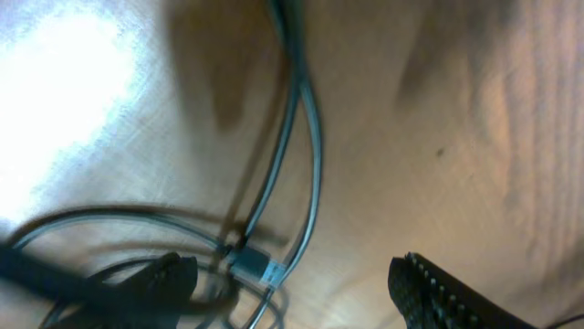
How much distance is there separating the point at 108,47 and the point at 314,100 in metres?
0.075

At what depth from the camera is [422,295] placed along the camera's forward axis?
0.268 ft

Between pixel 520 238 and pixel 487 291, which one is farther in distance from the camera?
pixel 487 291

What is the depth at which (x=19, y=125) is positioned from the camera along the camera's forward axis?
10.0cm

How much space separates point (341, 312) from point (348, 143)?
150 millimetres

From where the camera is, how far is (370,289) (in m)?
0.216

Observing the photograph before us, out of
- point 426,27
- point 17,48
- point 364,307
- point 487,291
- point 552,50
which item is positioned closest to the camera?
point 17,48

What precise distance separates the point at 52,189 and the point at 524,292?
39.7 centimetres

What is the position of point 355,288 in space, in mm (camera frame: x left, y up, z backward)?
(-44, -88, -210)

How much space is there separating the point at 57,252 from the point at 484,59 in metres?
0.212

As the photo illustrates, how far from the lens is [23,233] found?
0.401 feet

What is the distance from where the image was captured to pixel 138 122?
0.110 metres

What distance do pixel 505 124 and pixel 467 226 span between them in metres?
0.079

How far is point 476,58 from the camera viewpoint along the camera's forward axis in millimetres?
132

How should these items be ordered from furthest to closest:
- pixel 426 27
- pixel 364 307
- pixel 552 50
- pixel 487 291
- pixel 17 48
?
1. pixel 487 291
2. pixel 364 307
3. pixel 552 50
4. pixel 426 27
5. pixel 17 48

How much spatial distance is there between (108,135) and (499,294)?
35.0cm

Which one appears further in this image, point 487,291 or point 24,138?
point 487,291

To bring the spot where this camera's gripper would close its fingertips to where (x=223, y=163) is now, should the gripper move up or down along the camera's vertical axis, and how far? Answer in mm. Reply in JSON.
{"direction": "up", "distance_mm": 35}

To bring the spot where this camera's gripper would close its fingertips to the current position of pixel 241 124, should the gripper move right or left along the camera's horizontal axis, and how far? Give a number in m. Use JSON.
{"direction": "left", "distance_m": 0.021}

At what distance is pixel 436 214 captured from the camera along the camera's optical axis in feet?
0.615

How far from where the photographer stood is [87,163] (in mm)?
113

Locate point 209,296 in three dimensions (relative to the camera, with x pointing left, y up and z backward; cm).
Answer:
(5.0, -7.8, -17.5)

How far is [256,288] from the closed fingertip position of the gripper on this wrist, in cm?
9.9

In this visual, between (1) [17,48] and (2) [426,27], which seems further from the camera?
(2) [426,27]

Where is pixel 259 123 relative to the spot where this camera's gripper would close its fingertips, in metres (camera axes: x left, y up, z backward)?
(0.013, 0.051, -0.027)

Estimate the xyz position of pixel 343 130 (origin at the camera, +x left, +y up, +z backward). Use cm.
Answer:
(-2.2, 1.6, -13.5)

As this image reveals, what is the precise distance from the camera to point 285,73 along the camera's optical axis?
114 mm
